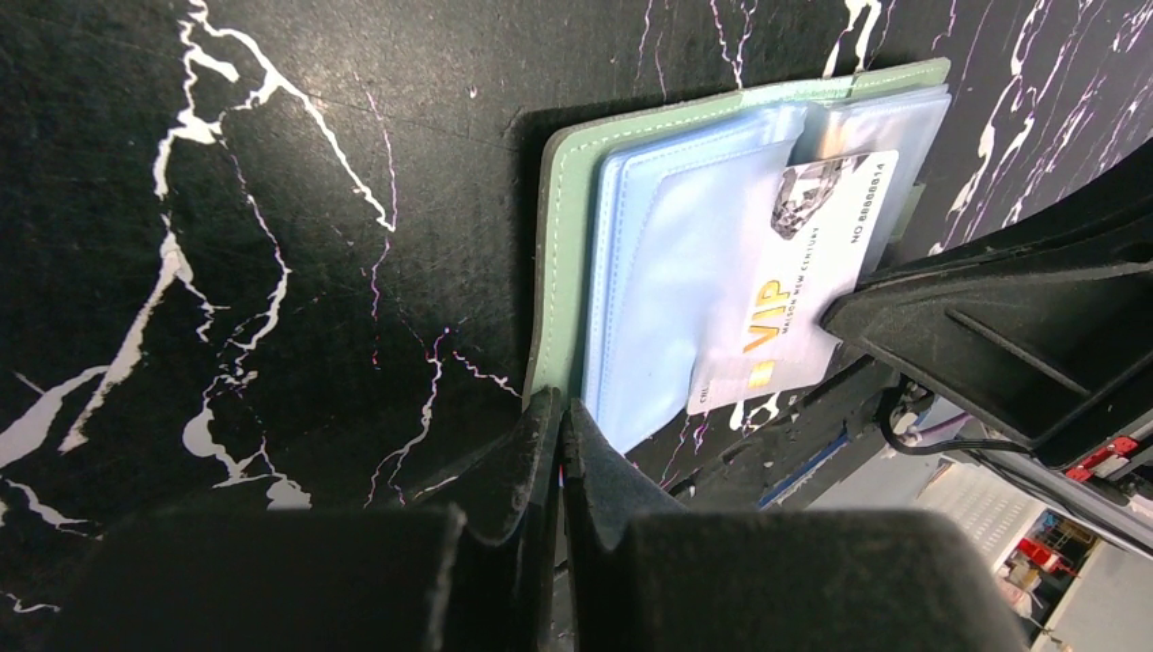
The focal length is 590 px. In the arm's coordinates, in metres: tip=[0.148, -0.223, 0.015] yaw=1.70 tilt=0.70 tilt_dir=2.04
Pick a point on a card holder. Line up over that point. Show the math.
Card holder: at (685, 182)
Spot straight below the gripper: (547, 393)
Offset right in the picture ≈ 0.031 m
Offset up in the picture ≈ 0.052 m
Picture right, in the arm's axes = (cos(yaw), sin(yaw)) = (cos(1.70), sin(1.70)) = (-0.129, 0.992)
Picture up, in the arm's axes = (-sin(yaw), cos(yaw)) = (-0.992, -0.129)
Move = offset right · picture right + offset up · picture up = 0.031 · (-0.129, 0.992) + 0.052 · (-0.992, -0.129) = (-0.056, 0.024) m
Target = tip + move = (0.148, -0.223) + (-0.056, 0.024) = (0.092, -0.199) m
Length of the move = √((-0.056)² + 0.024²) = 0.061 m
Lined up to begin with (within 0.02 m)? 0.061 ≥ 0.02, so no
